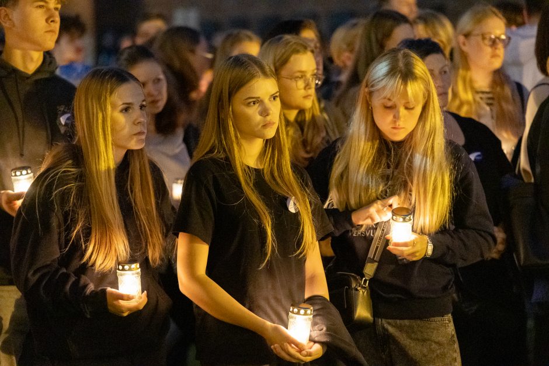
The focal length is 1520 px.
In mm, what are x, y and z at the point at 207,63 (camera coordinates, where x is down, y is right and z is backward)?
(-988, -552, -12516)

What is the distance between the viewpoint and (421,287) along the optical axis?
6.72m

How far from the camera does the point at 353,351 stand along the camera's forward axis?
596cm

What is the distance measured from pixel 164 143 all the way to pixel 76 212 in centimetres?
349

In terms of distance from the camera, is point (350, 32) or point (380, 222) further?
point (350, 32)

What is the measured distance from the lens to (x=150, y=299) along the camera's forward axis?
6.43 metres

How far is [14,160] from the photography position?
7.62 meters

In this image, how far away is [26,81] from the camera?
7914 mm

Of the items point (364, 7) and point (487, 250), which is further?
point (364, 7)

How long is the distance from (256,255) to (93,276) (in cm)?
72

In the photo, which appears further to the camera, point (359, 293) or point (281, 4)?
point (281, 4)

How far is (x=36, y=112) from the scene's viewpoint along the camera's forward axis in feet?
25.8

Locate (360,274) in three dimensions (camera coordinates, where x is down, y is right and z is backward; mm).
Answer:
(420, 392, -6945)

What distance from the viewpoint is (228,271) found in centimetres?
597

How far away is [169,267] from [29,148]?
4.03 ft

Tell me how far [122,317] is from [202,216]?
27.6 inches

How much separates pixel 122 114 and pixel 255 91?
0.68 metres

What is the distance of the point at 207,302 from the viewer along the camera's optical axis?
585 cm

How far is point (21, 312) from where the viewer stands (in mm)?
7387

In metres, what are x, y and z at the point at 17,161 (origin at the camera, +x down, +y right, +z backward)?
(-0.11, -1.29, -7.64)

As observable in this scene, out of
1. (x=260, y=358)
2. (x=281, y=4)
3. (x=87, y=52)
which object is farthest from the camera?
(x=281, y=4)

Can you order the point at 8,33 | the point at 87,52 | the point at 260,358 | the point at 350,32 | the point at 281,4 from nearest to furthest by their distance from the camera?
the point at 260,358, the point at 8,33, the point at 350,32, the point at 87,52, the point at 281,4

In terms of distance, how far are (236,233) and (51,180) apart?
2.66 ft
